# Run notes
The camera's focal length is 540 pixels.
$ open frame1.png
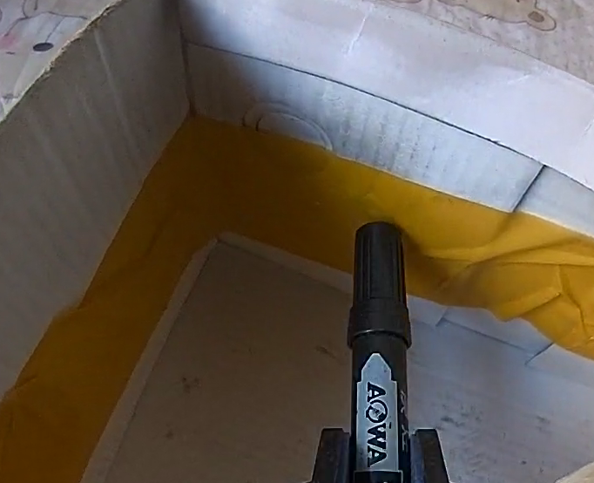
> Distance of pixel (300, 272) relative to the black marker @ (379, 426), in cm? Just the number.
11.1
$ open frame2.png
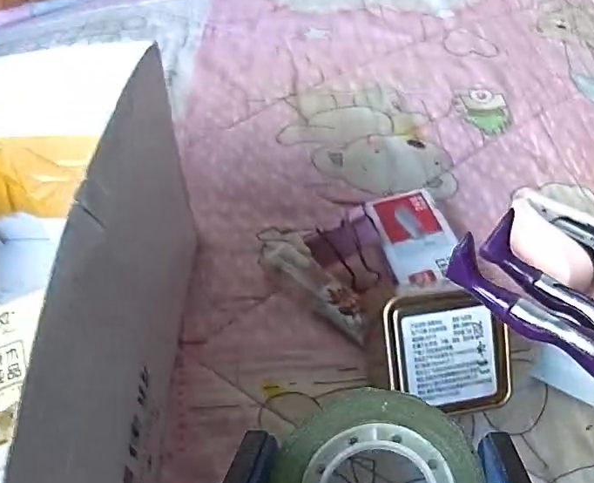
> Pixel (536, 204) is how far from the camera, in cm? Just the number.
30.5
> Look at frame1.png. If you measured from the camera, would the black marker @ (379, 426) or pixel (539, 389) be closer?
black marker @ (379, 426)
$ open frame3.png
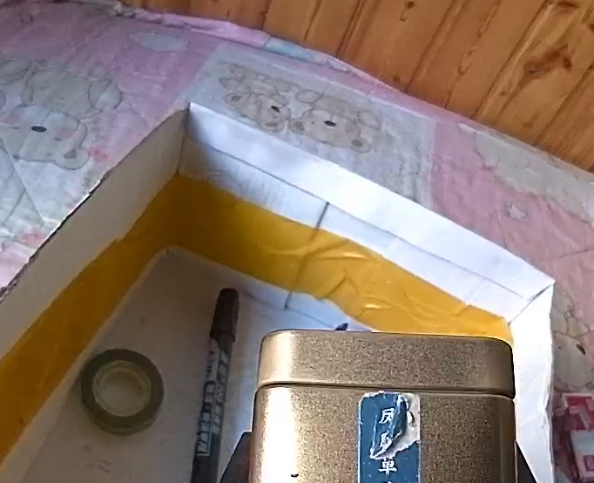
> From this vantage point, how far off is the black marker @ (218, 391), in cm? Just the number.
29.0
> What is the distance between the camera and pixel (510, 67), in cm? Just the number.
56.7
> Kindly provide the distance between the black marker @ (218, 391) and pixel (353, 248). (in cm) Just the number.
11.0
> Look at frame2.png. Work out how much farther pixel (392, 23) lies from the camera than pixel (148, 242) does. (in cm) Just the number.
25.5
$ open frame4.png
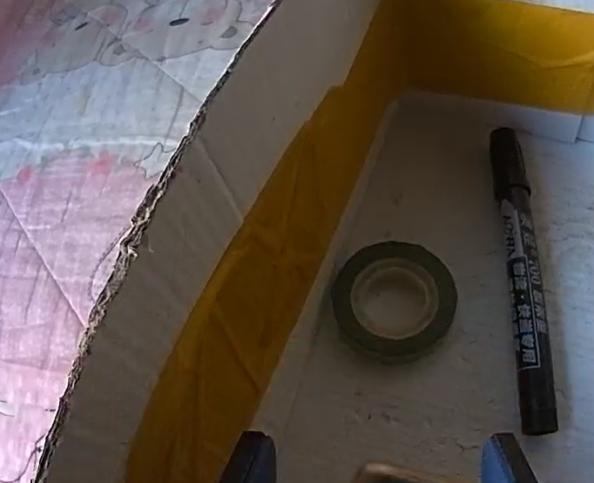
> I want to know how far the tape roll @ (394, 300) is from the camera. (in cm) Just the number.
20.4
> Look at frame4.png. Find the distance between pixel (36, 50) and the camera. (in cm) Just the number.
36.4
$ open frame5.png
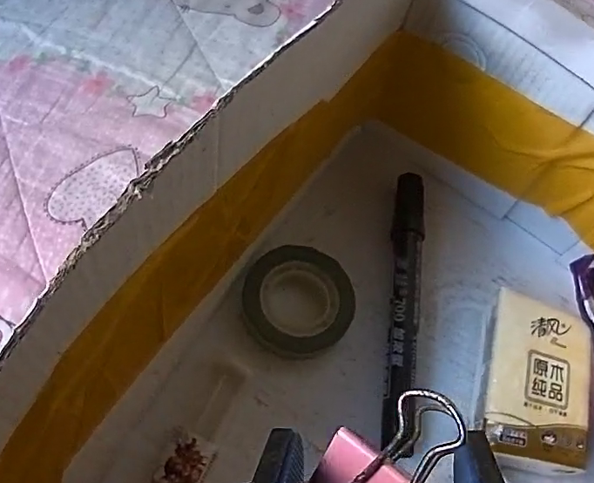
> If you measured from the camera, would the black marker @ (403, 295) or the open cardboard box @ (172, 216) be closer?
open cardboard box
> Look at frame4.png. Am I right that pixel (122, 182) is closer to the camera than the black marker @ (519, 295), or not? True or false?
False
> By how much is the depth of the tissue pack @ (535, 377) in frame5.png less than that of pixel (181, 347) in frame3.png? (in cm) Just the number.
11.1
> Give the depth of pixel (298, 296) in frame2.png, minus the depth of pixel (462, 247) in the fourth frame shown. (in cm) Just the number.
6.2
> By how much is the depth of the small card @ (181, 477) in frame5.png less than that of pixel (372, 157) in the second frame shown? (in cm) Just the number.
16.0
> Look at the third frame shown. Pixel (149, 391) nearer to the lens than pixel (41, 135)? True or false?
True
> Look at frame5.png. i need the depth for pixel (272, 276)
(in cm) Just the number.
22.8
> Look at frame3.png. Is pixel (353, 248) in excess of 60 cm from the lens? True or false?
False
